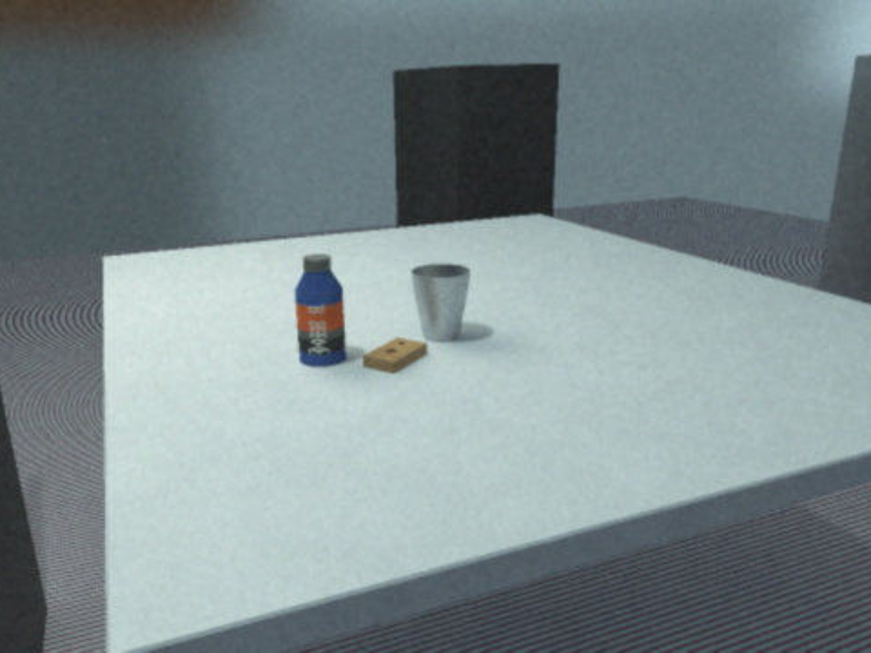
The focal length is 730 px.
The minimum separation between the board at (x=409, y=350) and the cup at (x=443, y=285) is 3 centimetres.
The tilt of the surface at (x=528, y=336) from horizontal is 0 deg.
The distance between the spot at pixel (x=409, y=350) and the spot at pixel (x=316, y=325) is 10 centimetres.
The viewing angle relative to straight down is 72 deg.
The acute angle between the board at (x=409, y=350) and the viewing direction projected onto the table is 31 deg.
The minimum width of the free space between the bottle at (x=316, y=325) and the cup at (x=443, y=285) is 9 centimetres.
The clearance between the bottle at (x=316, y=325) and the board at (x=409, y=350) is 3 centimetres.
